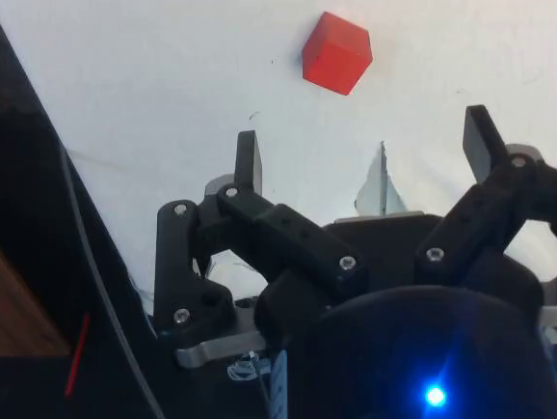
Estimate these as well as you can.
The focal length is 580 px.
Between the spot at pixel <503, 53> and the spot at pixel <124, 210>, the object deeper in the scene is the spot at pixel <124, 210>.
By my estimate, the cube @ <336, 53> is 53.7 centimetres from the camera.
In terms of distance to the camera, between the spot at pixel <268, 173> and the spot at pixel <367, 15> the larger belongs to the spot at pixel <268, 173>.
The distance from the camera to the spot at pixel <136, 131> is 68.4 centimetres.
